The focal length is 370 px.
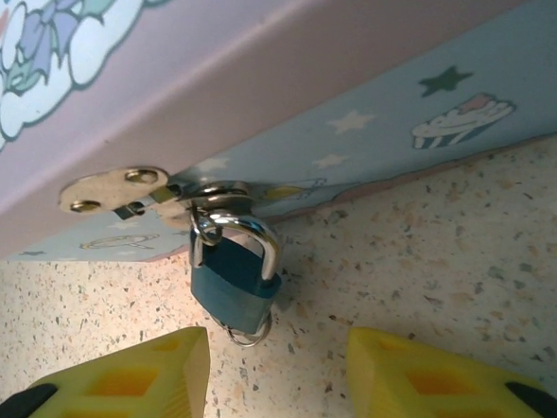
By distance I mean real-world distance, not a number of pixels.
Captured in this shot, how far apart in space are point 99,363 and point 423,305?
0.242 ft

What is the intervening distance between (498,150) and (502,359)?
0.152 feet

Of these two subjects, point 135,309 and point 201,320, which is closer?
point 201,320

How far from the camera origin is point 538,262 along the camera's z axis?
0.079 metres

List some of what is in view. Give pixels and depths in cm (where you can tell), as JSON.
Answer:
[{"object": "hasp", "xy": [119, 187], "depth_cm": 5.7}, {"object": "small ring", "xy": [249, 336]}]

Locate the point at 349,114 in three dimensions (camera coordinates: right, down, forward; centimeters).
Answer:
(1.0, -1.3, 5.2)

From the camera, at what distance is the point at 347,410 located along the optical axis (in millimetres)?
99

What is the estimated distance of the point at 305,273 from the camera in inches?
4.38

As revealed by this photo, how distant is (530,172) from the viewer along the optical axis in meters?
0.082

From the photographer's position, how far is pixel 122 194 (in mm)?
59

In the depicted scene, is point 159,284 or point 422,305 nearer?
point 422,305

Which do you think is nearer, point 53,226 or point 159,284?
point 53,226

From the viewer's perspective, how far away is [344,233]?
106mm

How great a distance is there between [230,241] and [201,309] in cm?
4.8

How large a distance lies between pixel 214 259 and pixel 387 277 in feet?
0.148

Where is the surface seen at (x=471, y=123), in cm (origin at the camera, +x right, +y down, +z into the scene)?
(3.3, -1.5, 6.4)

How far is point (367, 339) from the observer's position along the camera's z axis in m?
0.083

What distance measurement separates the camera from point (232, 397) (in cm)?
12.1
